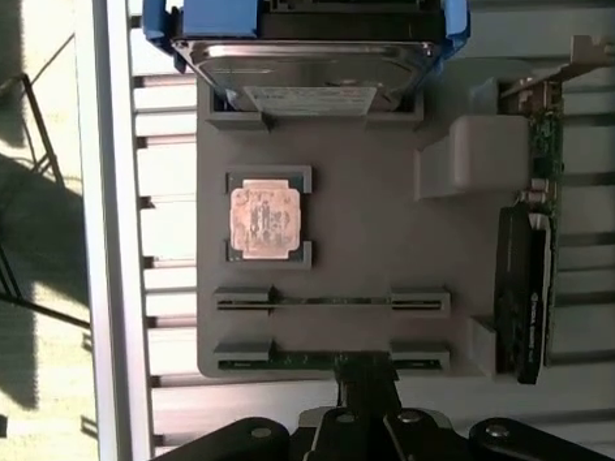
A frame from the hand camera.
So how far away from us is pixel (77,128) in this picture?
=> It's roughly 119.8 cm from the lens.
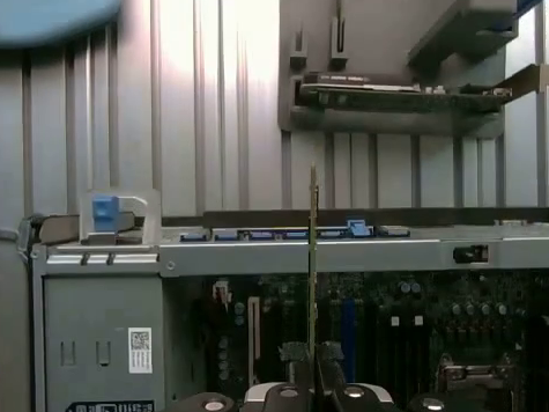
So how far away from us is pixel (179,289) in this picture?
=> It's roughly 30.0 cm from the lens.
